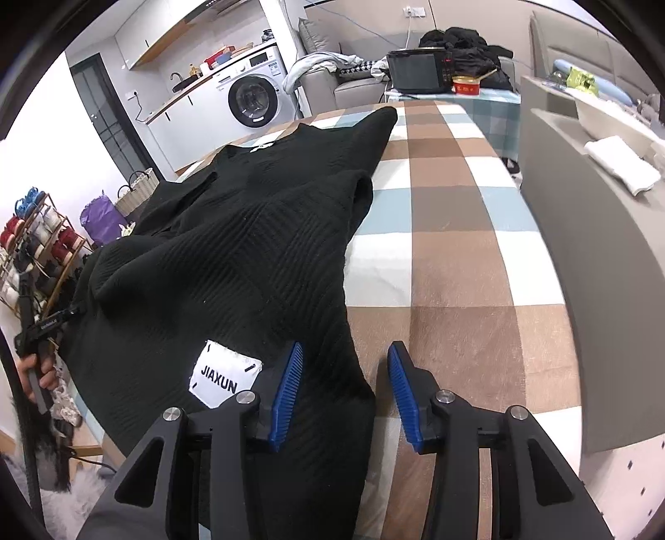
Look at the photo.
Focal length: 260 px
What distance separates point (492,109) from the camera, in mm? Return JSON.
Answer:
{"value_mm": 757}
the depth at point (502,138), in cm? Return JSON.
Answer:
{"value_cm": 84.8}
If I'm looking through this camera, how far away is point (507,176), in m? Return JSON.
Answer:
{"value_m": 0.211}
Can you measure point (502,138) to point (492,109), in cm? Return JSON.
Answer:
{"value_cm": 15.3}
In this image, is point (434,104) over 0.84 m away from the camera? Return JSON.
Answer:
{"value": false}
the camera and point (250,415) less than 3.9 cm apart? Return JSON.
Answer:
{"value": false}
